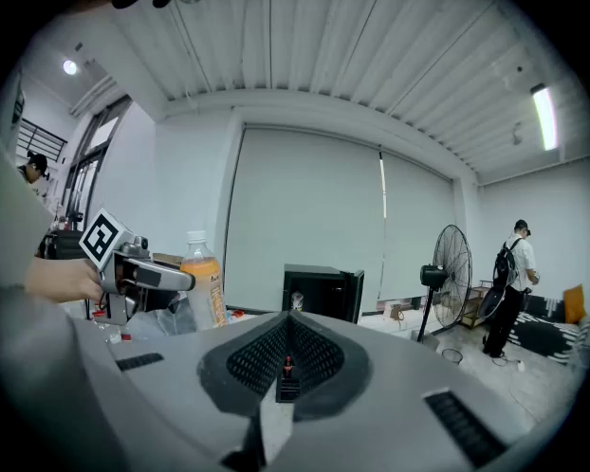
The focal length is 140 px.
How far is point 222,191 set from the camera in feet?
3.665

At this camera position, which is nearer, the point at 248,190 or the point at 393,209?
the point at 248,190

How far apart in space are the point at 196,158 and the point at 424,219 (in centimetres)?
268.9

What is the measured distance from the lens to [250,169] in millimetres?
1320

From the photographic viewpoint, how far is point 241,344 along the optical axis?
0.063 m

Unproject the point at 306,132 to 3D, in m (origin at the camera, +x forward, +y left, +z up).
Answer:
(1.392, -0.134, 1.156)

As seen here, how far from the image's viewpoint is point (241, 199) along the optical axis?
1.296 metres

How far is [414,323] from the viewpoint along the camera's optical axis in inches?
47.59

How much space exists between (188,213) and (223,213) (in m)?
0.304

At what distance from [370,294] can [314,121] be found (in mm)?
1975

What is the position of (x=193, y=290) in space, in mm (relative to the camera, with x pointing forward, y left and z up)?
(166, 140, -75)

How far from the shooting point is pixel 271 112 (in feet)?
3.960

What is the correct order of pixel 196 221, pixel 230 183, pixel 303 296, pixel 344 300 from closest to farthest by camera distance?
pixel 344 300
pixel 303 296
pixel 196 221
pixel 230 183

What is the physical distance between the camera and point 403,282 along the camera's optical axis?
57.04 inches

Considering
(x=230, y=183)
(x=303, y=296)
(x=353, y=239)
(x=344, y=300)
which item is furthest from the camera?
(x=353, y=239)

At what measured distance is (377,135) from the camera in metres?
1.338

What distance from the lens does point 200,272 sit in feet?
0.552

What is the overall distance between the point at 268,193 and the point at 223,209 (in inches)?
17.55

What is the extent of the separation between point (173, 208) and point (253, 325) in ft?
4.718

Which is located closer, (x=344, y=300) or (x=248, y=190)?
(x=344, y=300)

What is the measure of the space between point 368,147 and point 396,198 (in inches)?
27.89

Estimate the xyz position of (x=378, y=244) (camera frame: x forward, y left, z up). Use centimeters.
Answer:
(142.9, -91.1, -8.6)

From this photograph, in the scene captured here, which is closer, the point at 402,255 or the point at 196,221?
the point at 196,221
